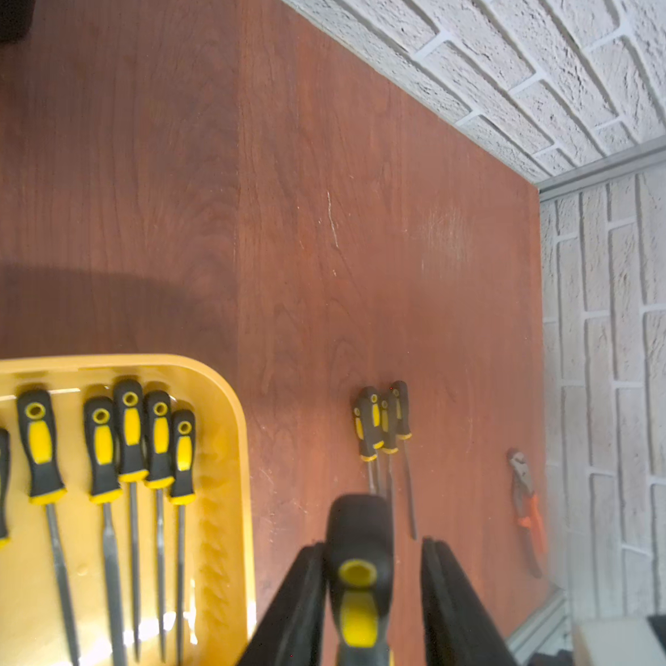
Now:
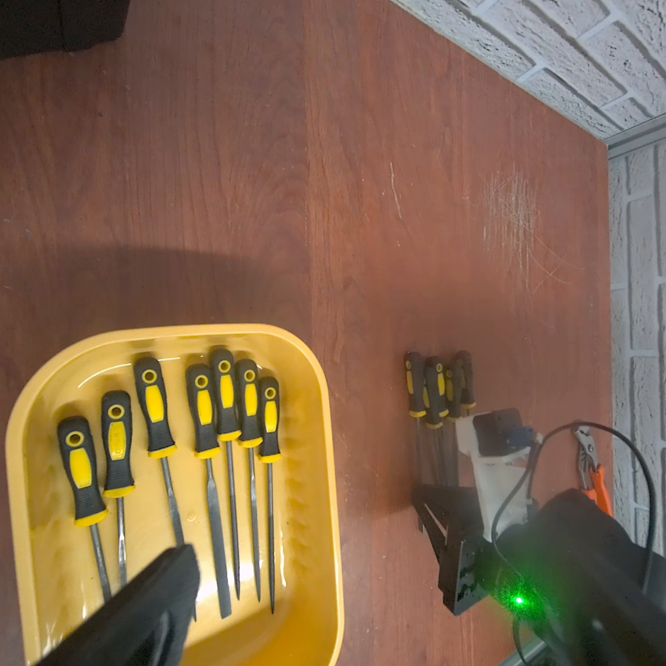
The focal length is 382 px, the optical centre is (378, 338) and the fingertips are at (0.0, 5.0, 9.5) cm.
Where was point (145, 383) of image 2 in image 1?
[29, 419]
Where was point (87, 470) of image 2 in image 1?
out of view
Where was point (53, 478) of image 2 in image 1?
out of view
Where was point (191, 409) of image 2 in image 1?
[88, 446]
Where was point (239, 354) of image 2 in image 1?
[150, 385]
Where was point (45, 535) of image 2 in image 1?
out of view
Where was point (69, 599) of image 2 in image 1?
out of view
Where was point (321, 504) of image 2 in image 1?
[236, 551]
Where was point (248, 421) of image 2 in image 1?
[157, 459]
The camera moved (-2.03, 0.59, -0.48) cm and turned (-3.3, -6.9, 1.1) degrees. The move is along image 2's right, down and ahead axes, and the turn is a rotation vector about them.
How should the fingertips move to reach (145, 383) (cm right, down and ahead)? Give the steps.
In image 1: (29, 419)
Lens distortion: small
Without the rotation = (29, 419) rotated by (3.3, 6.9, -1.1) degrees = (109, 395)
Parallax in x = 109 − 145 = -36 px
Pixels from centre = 109 − 378 = -269 px
Depth = (focal length × move right − pixels from centre × move ahead) / parallax = (382 × (-2.03) − (-269) × (-0.48)) / (-36) = (-775.46 − 129.12) / (-36) = -904.58 / (-36) = 25.1 cm
Right of the camera ≈ -15.3 cm
Down from the camera ≈ 2.8 cm
Offset = (right, down, depth) − fingertips = (-15.3, 2.8, 25.1) − (0.0, 5.0, 9.5) = (-15.3, -2.2, 15.6) cm
Between the fingers? no
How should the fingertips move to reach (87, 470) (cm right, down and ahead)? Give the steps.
In image 1: out of view, so can't triangulate
Estimated depth ≈ 22.7 cm
Right of the camera ≈ -17.4 cm
Down from the camera ≈ 7.3 cm
Offset = (right, down, depth) − fingertips = (-17.4, 7.3, 22.7) − (0.0, 5.0, 9.5) = (-17.4, 2.3, 13.2) cm
Between the fingers? no
